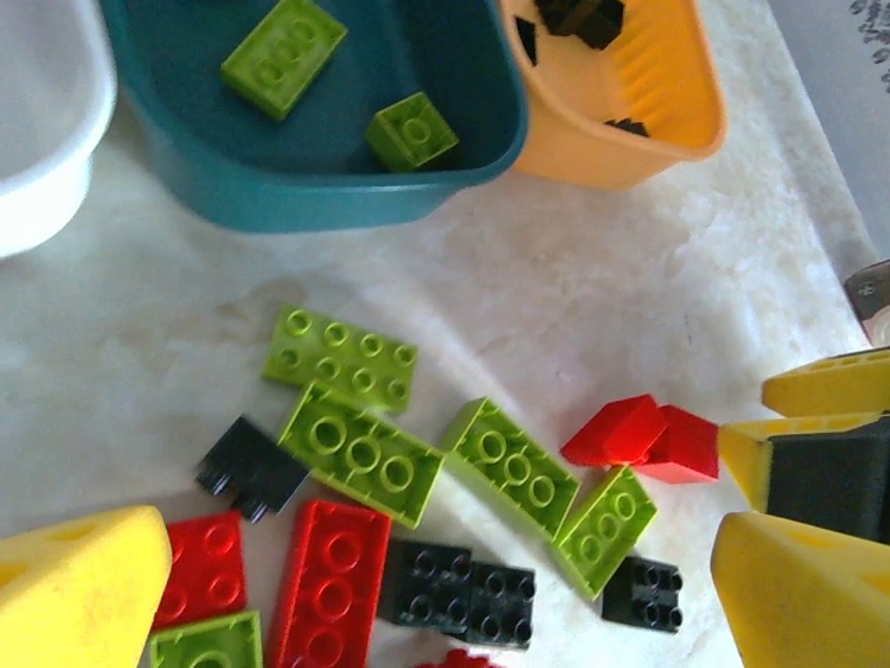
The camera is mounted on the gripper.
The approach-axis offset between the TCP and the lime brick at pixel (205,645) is 4.2 centimetres.
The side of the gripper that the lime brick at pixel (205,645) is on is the left.
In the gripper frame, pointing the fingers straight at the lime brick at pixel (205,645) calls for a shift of 7.5 centimetres to the left and 9.1 centimetres down.
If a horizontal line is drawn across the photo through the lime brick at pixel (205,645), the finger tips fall above it.
